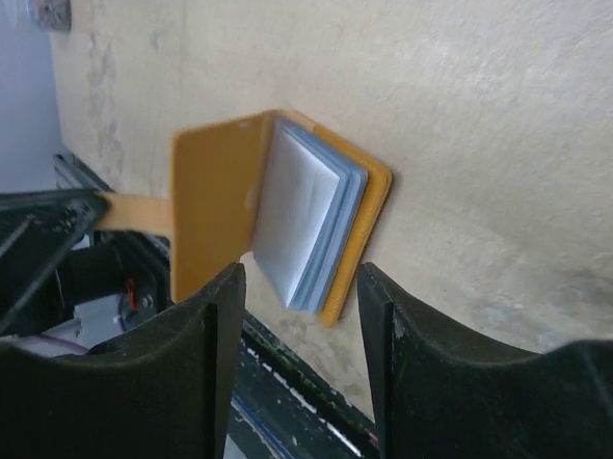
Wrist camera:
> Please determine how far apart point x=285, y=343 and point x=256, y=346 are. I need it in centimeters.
3.9 centimeters
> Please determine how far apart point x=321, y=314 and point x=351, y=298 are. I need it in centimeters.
2.5 centimeters
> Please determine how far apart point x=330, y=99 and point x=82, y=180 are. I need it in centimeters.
49.0 centimeters
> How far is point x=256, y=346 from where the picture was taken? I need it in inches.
12.6 inches
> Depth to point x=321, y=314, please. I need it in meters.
0.242 meters
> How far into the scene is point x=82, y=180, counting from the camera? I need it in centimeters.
57.4 centimeters
